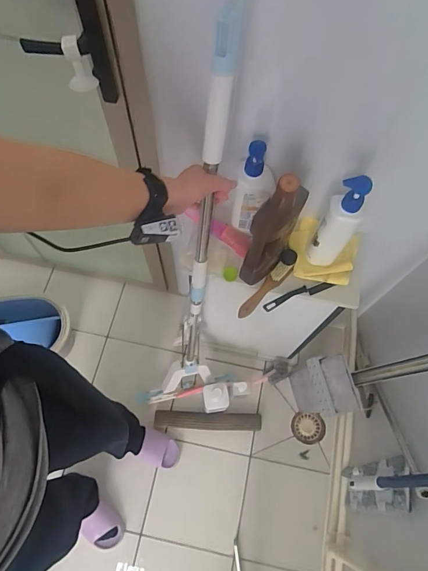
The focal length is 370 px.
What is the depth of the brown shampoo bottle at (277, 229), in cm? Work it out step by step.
Opposite edges: (295, 175), (247, 284)
Actual span parallel to the image plane: about 22.9 cm
Span in pixels = sqrt((295 - 247)^2 + (284 - 175)^2) = 119 px
Depth = focal length * actual span / span in pixels = 370 * 22.9 / 119 = 71.2 cm
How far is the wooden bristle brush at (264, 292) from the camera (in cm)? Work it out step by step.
Opposite edges: (237, 317), (289, 266)
Actual span parallel to the image plane: about 15.9 cm
Span in pixels = sqrt((289 - 237)^2 + (317 - 266)^2) = 73 px
Depth = focal length * actual span / span in pixels = 370 * 15.9 / 73 = 80.6 cm
